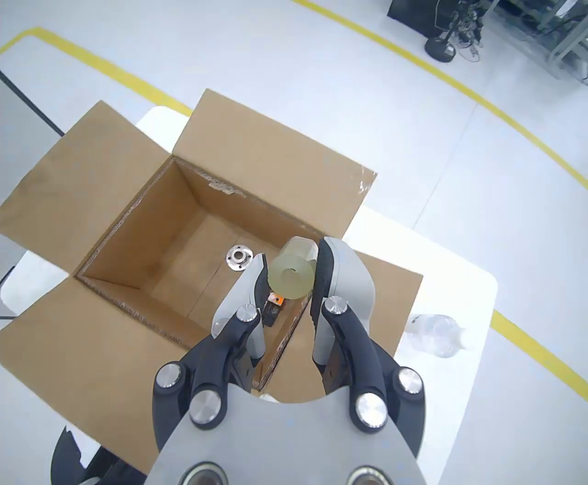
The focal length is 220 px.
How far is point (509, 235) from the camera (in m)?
1.262
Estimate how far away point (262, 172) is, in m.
0.343
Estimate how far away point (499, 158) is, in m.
1.418
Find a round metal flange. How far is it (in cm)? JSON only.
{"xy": [240, 255], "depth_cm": 47.2}
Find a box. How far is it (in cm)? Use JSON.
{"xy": [141, 224], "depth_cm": 36.3}
